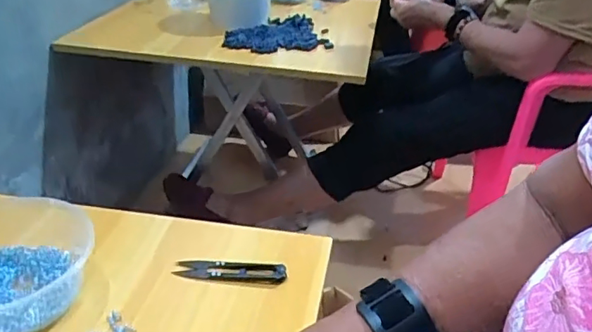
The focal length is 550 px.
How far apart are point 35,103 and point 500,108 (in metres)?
0.872

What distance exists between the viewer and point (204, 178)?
1.379 m

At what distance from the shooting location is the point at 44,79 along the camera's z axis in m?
1.097

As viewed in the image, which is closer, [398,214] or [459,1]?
[459,1]

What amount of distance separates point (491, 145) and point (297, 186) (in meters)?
0.429

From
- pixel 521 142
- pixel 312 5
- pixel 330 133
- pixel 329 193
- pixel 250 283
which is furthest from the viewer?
pixel 330 133

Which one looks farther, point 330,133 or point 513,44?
point 330,133

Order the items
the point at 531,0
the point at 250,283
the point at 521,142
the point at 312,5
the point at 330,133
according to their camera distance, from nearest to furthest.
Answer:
1. the point at 250,283
2. the point at 531,0
3. the point at 521,142
4. the point at 312,5
5. the point at 330,133

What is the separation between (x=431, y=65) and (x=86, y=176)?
0.850m

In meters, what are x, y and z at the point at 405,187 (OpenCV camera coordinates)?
(0.315, 0.062, 1.558)

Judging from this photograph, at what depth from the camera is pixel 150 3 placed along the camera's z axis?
1191mm

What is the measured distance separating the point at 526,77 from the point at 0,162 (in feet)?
3.131

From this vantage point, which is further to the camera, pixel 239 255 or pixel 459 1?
pixel 459 1

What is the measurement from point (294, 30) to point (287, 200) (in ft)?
1.222

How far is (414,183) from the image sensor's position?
5.243 feet

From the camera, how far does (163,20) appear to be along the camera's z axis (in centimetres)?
115.2

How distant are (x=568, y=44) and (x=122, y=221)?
0.846 m

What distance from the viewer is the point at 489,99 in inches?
40.59

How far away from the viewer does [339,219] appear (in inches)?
58.48

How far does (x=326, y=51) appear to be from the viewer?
3.599ft

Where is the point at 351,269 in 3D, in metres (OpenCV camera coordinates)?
(0.127, 0.236, 1.238)

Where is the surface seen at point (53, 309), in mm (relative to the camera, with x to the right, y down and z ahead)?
(-195, 116, 453)

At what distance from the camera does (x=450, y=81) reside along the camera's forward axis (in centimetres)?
131.2
